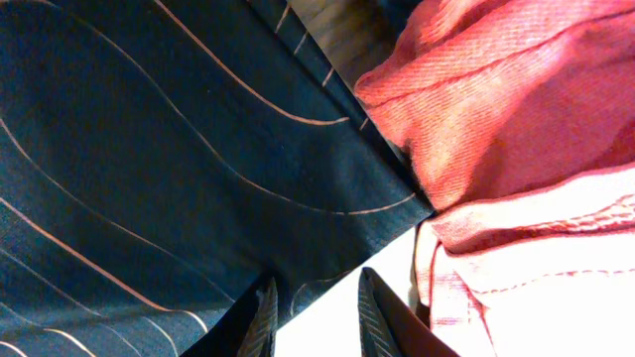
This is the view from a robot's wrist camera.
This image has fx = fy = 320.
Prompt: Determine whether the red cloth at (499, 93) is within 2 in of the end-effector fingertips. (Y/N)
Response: N

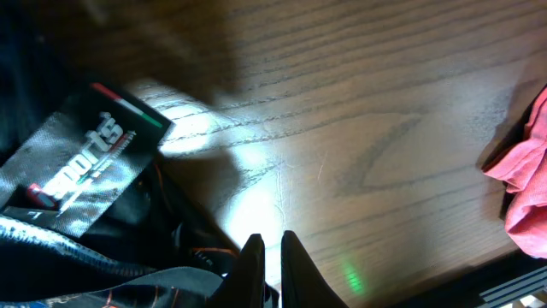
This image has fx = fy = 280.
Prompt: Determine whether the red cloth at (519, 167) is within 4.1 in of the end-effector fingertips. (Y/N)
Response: N

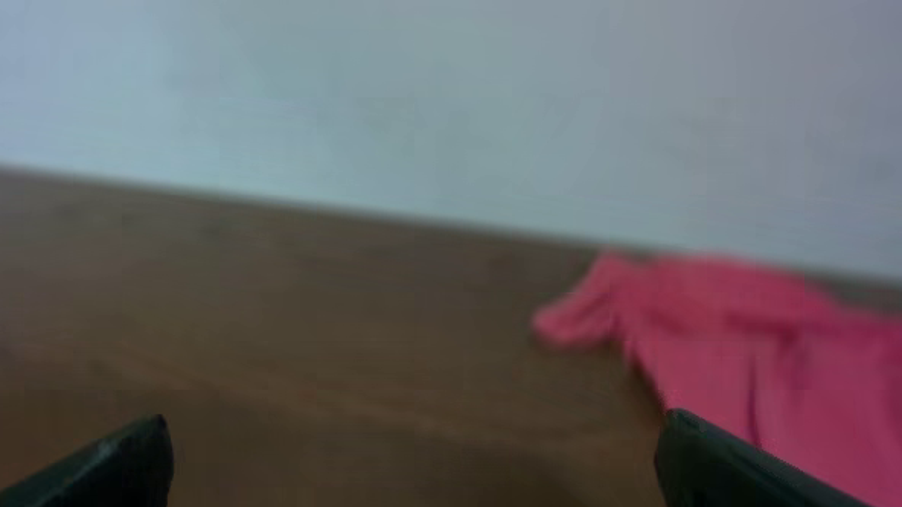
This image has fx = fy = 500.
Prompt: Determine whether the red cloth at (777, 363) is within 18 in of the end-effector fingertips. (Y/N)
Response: Y

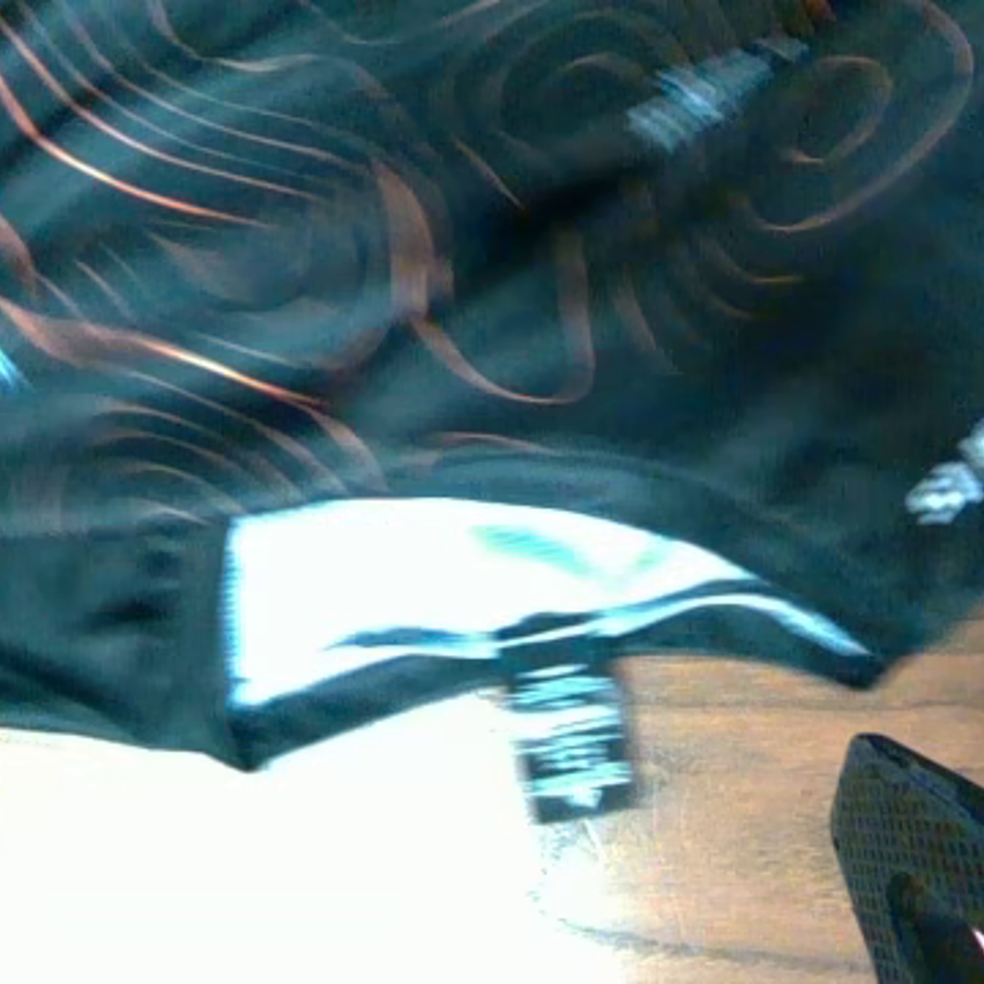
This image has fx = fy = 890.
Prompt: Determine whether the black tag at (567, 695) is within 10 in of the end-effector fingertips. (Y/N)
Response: Y

